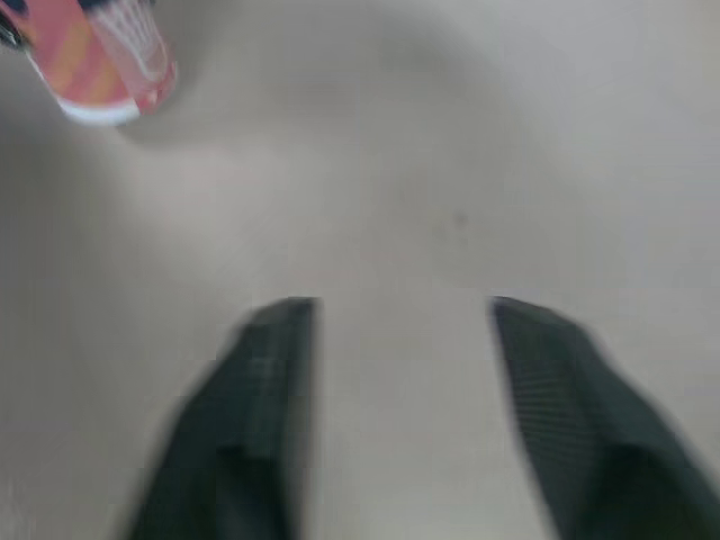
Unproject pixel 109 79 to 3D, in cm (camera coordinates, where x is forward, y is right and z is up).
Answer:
(19.9, -11.5, 8.7)

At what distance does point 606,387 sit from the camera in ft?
0.211

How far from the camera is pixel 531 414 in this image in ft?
0.266

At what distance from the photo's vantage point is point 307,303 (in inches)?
3.28

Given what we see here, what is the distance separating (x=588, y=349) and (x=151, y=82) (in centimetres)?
22.5

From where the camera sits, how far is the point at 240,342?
0.071 metres

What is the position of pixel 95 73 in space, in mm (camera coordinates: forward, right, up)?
(195, -119, 88)

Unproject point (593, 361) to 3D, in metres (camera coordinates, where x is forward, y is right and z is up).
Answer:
(0.069, 0.036, -0.014)

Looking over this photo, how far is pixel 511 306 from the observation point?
9.0 centimetres

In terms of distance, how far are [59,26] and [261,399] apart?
0.194 metres

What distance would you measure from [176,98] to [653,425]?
0.248m

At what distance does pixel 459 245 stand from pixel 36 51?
194 millimetres

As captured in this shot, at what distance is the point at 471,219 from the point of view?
0.646ft

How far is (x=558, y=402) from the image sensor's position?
0.069 m

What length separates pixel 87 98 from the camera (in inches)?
7.98

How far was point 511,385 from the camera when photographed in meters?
0.092
